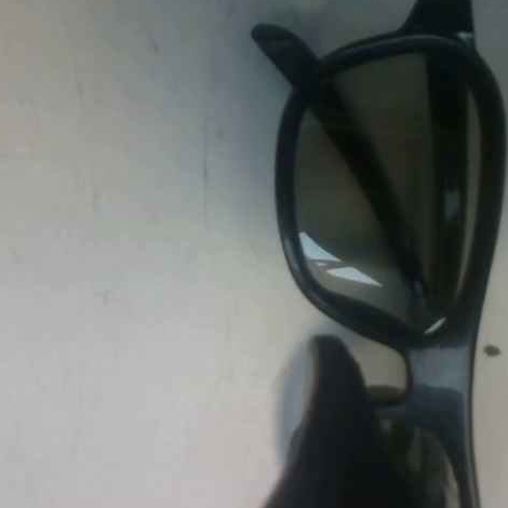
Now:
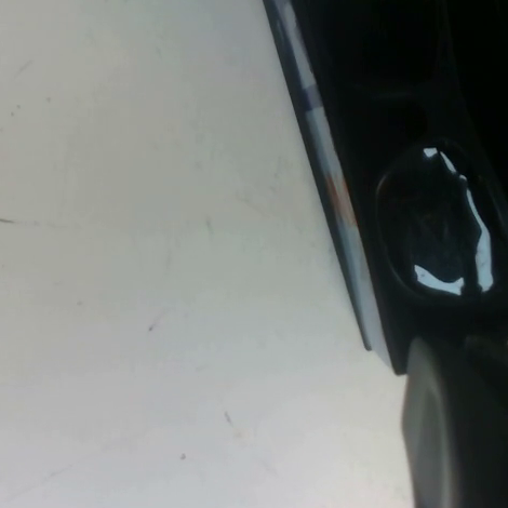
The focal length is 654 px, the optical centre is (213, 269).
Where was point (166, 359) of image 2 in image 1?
out of view
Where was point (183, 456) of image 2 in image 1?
out of view
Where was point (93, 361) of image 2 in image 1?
out of view
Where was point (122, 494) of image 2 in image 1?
out of view
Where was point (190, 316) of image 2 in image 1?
out of view
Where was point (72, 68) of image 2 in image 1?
out of view
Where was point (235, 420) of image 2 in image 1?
out of view
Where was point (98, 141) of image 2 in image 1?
out of view
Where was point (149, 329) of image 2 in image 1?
out of view
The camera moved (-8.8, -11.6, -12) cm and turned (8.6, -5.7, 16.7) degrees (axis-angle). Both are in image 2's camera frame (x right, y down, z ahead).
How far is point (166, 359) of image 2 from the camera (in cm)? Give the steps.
In image 1: out of view, so can't triangulate
Depth by eye ≈ 25.2 cm
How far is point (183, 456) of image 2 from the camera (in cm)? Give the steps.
In image 1: out of view, so can't triangulate
Depth by eye ≈ 25.8 cm
